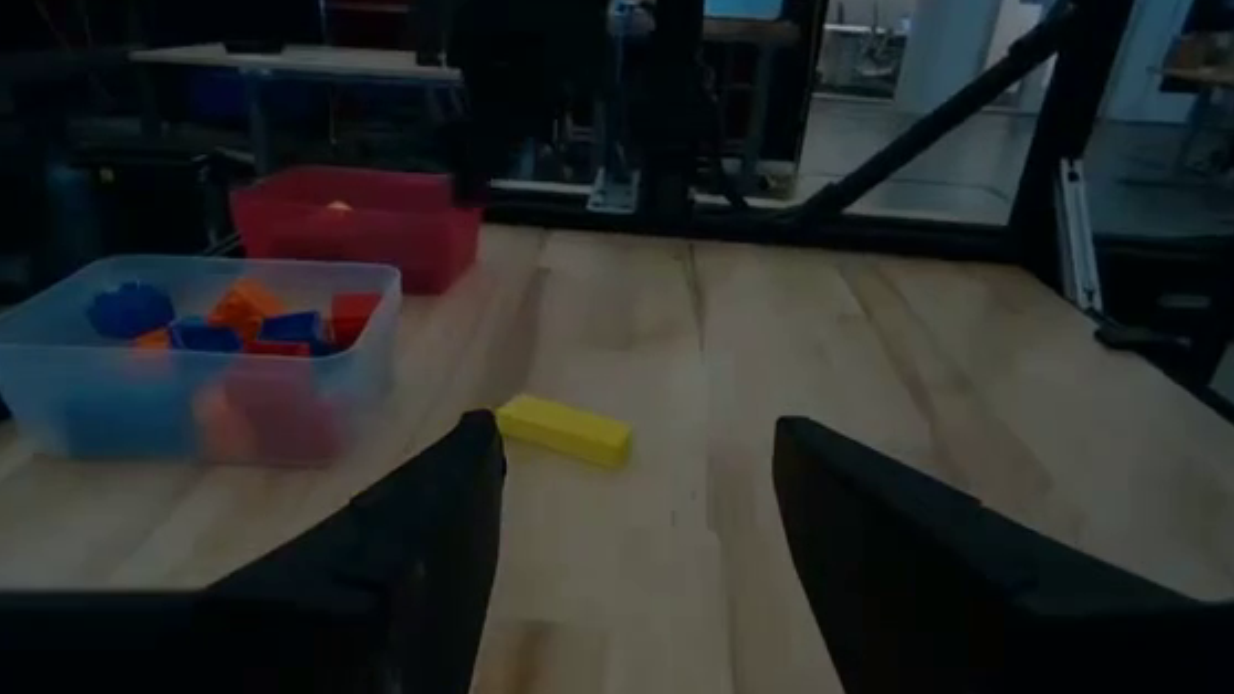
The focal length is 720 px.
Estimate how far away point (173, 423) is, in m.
0.349
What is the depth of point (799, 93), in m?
3.447
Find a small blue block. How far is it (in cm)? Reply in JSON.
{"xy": [129, 310], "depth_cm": 41.6}
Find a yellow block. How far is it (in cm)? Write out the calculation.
Location: (582, 434)
Endpoints: (498, 409), (627, 448)
Size in the image = sqrt((627 - 498)^2 + (448 - 409)^2) = 135 px
Real size: about 7.5 cm
Distance = focal length * real size / size in the image = 720 * 7.5 / 135 = 40.0 cm
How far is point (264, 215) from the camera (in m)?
0.559
